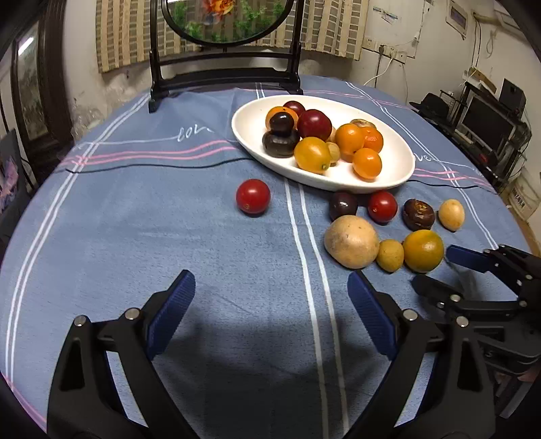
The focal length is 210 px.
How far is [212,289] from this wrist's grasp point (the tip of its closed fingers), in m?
0.045

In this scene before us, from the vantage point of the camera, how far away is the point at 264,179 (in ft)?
0.678

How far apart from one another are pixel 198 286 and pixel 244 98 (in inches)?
15.80

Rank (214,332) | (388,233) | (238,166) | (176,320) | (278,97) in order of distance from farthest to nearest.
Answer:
1. (278,97)
2. (238,166)
3. (388,233)
4. (214,332)
5. (176,320)

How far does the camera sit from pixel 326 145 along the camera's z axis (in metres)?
0.205

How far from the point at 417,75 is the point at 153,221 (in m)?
1.622

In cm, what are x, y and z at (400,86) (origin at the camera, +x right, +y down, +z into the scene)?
(85.9, -84.1, 97.5)

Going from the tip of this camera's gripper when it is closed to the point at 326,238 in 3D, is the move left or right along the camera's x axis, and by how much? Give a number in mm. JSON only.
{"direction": "right", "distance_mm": 43}

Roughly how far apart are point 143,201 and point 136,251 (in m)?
0.060

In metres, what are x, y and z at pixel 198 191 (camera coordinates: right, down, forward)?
(-0.071, -0.022, 0.199)

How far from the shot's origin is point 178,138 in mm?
264

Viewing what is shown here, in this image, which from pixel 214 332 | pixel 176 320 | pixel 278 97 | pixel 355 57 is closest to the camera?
pixel 176 320

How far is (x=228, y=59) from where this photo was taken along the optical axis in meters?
0.859

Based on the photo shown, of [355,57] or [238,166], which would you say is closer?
[238,166]

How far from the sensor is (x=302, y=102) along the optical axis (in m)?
0.333

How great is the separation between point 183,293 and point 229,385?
0.218 feet

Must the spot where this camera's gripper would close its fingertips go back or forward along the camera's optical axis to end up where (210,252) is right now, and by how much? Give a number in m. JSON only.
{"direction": "forward", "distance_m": 0.026}

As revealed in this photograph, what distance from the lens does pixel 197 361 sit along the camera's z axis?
10.0cm

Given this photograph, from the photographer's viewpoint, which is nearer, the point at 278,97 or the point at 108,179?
the point at 108,179

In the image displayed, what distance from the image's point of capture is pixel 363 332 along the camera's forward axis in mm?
119

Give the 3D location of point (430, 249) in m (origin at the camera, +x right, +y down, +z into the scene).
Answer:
(0.133, 0.030, 0.133)

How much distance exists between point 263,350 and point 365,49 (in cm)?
138.2

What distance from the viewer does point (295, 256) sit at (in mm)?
159

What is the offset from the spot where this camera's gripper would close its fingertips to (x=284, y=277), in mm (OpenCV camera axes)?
(10, 12, 17)

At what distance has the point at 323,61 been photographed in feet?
2.964

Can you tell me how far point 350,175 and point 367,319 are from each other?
0.591 feet

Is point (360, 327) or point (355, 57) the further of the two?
point (355, 57)
